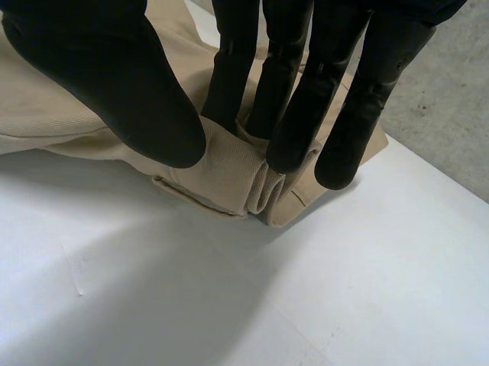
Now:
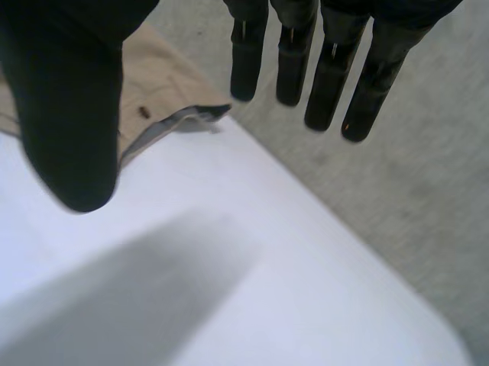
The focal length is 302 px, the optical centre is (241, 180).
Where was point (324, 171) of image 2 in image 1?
[426, 123]
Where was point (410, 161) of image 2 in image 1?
out of view
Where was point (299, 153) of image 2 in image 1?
[392, 107]
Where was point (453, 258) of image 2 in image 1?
out of view
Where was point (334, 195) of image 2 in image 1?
[440, 149]
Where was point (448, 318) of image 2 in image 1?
out of view
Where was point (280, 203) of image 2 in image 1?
[384, 162]
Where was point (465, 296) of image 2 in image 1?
out of view
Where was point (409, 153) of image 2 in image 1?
out of view
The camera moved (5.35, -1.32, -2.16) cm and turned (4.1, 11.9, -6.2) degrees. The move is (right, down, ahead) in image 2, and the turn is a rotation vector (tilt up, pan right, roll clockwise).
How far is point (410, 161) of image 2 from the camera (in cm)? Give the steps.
In image 1: out of view, so can't triangulate
Depth ≈ 59.0 cm
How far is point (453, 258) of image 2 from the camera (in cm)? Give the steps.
In image 1: out of view, so can't triangulate
Depth ≈ 58.8 cm
